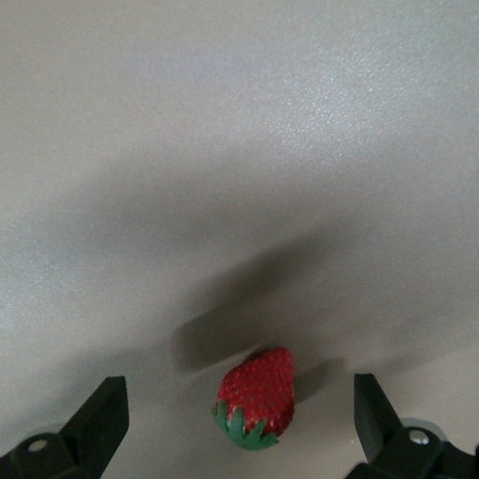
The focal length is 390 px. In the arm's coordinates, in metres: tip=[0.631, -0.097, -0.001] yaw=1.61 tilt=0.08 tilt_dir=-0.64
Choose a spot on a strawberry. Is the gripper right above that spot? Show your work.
Strawberry: pixel (254, 408)
Going straight down, the gripper lands at: (241, 381)
Error right in the picture ≈ 0.007 m
Error up in the picture ≈ 0.000 m
Picture right, in the arm's axes = (cos(yaw), sin(yaw)) = (cos(1.61), sin(1.61)) = (-0.039, 0.999)
Picture up, in the arm's axes = (-sin(yaw), cos(yaw)) = (-0.999, -0.039)
Move = error right * picture right + error up * picture up = 0.007 * (-0.039, 0.999) + 0.000 * (-0.999, -0.039) = (0.000, 0.007) m
New position = tip + move = (0.631, -0.097) + (0.000, 0.007) = (0.631, -0.090) m
Distance to move = sqrt(0.000^2 + 0.007^2) = 0.007 m
Lined up (within 0.02 m)? 0.007 < 0.02, so yes
